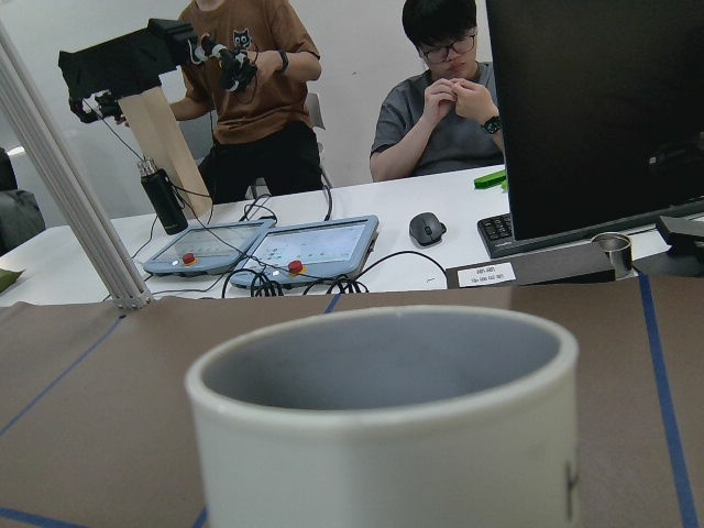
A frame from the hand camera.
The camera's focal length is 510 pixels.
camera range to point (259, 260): 1.117 meters
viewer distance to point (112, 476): 0.560 meters
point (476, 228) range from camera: 1.034 meters
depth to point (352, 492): 0.085 meters
